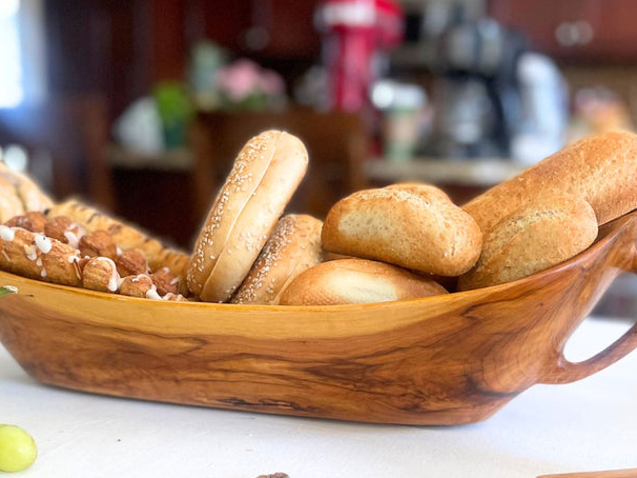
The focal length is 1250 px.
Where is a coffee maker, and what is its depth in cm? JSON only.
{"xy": [475, 90], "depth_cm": 262.7}
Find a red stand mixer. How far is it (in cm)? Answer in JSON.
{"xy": [355, 38], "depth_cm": 293.5}
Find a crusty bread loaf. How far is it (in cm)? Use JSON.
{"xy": [587, 179], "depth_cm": 81.8}
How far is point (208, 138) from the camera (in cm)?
182.8
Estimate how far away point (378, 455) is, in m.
0.79
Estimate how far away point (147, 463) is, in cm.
76.9
